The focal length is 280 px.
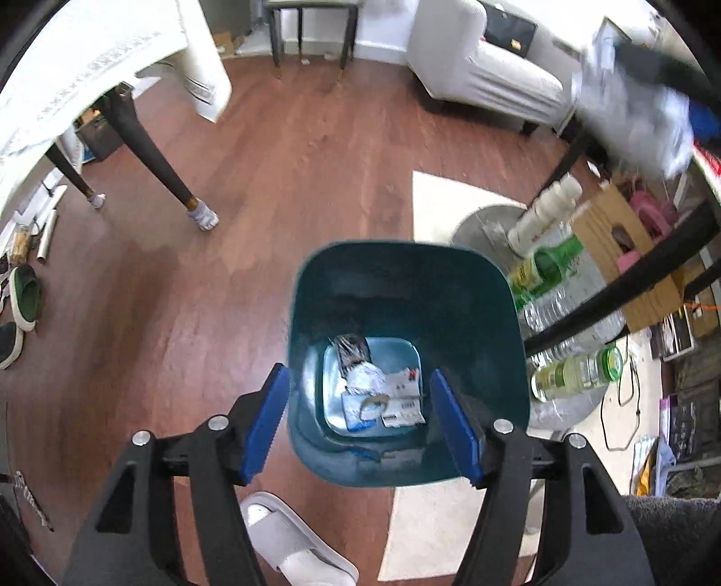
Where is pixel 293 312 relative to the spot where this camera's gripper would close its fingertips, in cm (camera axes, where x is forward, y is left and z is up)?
(10.0, 5.5, 2.3)

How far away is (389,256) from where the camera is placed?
11.55 inches

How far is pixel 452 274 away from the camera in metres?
0.317

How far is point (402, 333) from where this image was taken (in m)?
0.500

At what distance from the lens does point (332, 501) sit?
39.6 cm

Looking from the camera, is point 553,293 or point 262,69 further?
point 262,69

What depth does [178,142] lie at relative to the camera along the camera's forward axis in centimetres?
72.2

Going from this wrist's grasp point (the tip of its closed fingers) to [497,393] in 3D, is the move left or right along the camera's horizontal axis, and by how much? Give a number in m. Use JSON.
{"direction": "right", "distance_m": 0.157}

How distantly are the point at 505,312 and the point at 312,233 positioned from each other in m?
0.458

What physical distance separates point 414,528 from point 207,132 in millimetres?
1263

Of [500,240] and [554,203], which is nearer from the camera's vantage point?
[554,203]

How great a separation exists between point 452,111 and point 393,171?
1.952 ft

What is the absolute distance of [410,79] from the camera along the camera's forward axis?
3.498ft

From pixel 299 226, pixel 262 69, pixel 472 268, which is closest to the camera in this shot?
pixel 472 268

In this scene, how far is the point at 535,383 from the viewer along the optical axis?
371 mm

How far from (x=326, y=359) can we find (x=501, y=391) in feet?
1.035

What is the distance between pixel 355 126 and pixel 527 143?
820mm

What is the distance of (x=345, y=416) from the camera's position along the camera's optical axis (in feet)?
1.459

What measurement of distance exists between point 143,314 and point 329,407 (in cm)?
45.8

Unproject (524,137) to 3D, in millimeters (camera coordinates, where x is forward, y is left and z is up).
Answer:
(983, -795, 772)

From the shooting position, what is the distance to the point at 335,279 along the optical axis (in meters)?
0.316

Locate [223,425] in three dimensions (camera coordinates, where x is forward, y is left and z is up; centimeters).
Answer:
(7.0, 4.0, -3.8)

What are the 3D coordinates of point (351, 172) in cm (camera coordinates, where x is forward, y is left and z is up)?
(70.2, 1.8, 34.3)

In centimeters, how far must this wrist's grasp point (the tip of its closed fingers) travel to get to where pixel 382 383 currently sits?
35.2

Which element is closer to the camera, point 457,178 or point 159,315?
point 159,315

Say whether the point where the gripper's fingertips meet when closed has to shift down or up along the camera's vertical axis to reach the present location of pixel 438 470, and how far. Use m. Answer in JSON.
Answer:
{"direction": "down", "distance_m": 0.127}

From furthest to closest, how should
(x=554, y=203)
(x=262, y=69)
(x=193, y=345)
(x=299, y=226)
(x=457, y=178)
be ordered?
(x=262, y=69) → (x=457, y=178) → (x=299, y=226) → (x=193, y=345) → (x=554, y=203)
